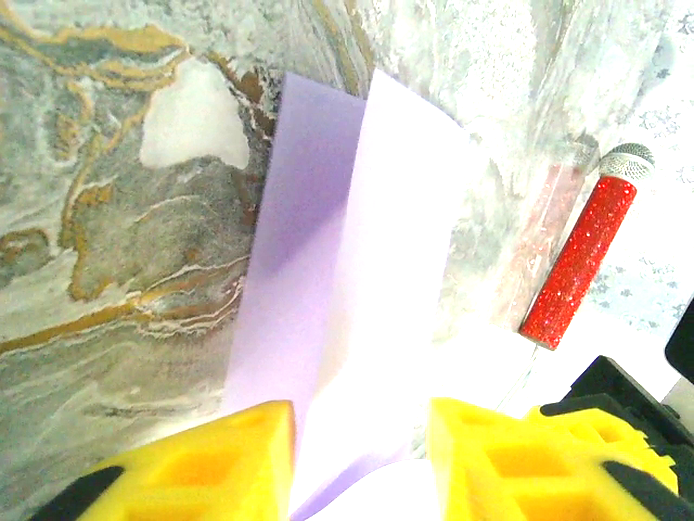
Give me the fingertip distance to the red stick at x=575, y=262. The red stick at x=575, y=262 is 0.400 m away.
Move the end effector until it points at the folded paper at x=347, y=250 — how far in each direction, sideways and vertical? 0.003 m left and 0.026 m up in the gripper's own frame.
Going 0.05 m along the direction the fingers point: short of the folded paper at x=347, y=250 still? no
